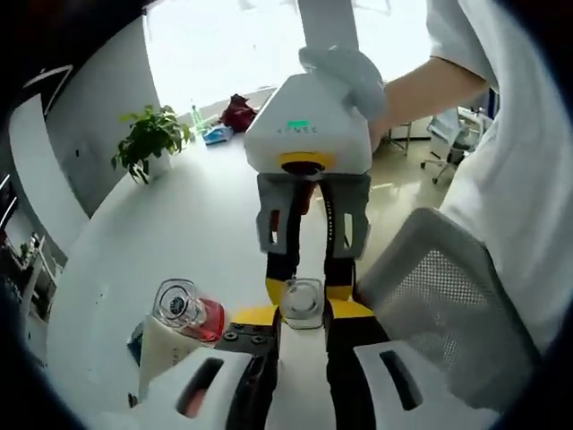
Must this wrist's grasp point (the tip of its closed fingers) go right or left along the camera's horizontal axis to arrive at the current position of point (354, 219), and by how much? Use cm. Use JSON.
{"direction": "right", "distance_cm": 5.0}

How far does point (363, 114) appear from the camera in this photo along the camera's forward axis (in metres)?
0.088

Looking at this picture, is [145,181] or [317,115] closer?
[317,115]

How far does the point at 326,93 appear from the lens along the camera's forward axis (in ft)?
0.257

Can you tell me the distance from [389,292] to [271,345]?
8.13 inches

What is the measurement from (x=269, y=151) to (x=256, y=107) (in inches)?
84.99

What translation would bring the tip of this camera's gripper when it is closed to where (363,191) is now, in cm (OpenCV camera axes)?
(5.7, -6.8, 0.9)

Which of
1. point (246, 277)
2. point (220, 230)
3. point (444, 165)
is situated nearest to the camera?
point (246, 277)

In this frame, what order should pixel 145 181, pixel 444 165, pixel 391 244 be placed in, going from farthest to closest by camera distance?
pixel 444 165 → pixel 145 181 → pixel 391 244

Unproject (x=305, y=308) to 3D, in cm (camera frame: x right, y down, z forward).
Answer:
(1.1, 6.5, 12.1)

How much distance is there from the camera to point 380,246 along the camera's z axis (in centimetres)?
120.9

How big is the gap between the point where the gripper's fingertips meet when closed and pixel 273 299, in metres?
0.034

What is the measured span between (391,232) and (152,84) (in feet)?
9.471

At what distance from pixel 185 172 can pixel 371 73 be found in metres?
0.775

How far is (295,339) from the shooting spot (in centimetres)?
21.5

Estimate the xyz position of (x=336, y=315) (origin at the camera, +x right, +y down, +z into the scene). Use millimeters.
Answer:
(24, 52, 86)

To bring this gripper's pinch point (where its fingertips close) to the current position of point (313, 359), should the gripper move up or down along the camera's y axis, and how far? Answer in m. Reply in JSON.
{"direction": "down", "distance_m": 0.136}

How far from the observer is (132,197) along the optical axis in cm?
64.3

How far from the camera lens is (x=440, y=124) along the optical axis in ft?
4.481

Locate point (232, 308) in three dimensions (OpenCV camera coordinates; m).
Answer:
(-0.090, 0.146, 0.260)

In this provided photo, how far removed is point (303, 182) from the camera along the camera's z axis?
0.477 ft

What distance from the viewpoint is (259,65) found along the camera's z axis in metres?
1.595

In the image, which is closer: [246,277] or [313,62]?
[313,62]

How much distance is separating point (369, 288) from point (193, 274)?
11.99 inches

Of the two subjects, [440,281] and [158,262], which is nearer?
[440,281]

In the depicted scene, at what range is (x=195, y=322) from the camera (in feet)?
0.366

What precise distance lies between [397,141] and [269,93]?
6.362ft
